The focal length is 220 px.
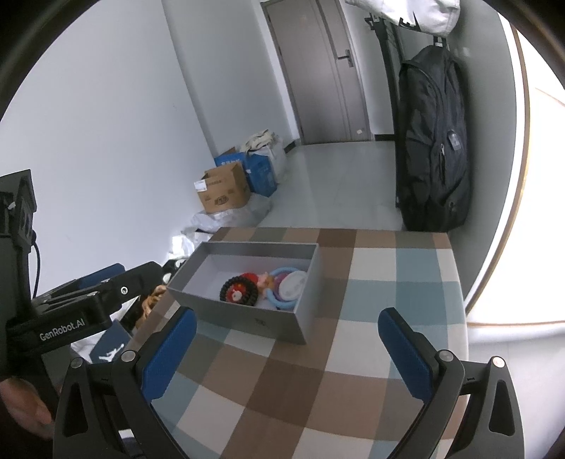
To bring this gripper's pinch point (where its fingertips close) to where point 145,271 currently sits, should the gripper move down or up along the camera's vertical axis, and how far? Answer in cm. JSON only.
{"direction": "up", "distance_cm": 1.8}

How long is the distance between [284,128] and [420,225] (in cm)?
222.2

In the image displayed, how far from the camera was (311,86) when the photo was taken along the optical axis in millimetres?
1947

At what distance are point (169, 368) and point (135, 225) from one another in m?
1.104

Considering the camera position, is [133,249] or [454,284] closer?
[454,284]

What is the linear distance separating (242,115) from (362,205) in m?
1.241

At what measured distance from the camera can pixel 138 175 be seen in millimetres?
873

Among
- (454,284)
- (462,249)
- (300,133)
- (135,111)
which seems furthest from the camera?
(300,133)

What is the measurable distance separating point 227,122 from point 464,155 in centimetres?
158.0

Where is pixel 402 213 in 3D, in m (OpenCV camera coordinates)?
(0.310, -0.088, 0.530)

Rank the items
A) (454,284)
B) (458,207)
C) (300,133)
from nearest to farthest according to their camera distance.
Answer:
1. (454,284)
2. (458,207)
3. (300,133)

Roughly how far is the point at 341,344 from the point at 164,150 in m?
1.243

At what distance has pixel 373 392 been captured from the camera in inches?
6.17

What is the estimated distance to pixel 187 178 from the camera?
3.792 feet

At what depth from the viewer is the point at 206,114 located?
4.005ft

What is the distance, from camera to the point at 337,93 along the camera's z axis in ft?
6.254

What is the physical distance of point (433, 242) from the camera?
10.93 inches

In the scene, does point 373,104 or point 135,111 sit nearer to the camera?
point 135,111

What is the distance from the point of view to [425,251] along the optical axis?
0.270 meters

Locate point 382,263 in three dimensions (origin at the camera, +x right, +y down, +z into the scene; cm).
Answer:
(12.9, 2.4, 28.0)

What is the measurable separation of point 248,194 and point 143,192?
0.612 meters

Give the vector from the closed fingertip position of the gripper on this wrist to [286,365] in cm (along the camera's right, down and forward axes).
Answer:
(-0.3, 8.9, 7.5)

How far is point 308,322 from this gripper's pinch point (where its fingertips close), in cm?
10.3

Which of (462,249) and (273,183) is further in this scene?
(273,183)

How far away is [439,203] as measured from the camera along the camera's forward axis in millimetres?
364

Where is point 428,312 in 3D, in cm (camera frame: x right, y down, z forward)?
(15.8, 7.5, 20.2)

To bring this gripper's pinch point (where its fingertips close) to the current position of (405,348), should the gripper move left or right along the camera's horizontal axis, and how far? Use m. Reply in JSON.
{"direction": "right", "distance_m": 0.046}
